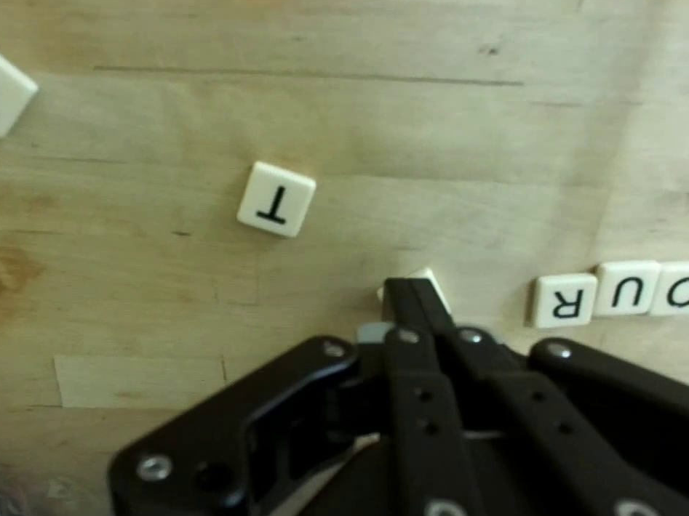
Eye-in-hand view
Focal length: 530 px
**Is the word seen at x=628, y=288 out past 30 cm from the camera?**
No.

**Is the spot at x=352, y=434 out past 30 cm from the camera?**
No.

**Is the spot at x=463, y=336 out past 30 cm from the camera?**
No.

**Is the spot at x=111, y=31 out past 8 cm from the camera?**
Yes.

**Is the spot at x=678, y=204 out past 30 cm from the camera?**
No.

